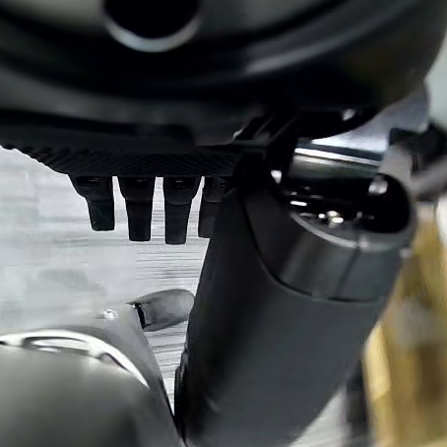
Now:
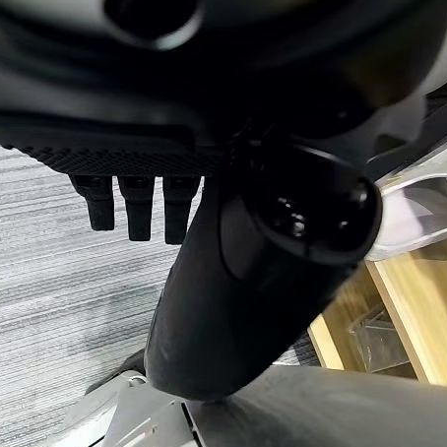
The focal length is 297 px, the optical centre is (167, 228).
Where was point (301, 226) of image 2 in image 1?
on the gripper
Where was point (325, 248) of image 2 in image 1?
on the gripper
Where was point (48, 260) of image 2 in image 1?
hidden
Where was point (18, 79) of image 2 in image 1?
on the gripper
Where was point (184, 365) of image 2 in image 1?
on the gripper
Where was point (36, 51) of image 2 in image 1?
on the gripper
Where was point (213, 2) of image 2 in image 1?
on the gripper
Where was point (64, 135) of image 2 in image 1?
on the gripper
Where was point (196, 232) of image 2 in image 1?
on the gripper
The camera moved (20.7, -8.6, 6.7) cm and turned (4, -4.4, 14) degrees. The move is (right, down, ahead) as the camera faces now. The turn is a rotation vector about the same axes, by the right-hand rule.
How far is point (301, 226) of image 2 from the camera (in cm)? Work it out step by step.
Match in image 1: it moves with the camera, so can't triangulate
Estimated depth ~ 5.1 cm
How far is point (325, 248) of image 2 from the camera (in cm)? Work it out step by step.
Match in image 1: it moves with the camera, so can't triangulate
Estimated depth ~ 5.0 cm
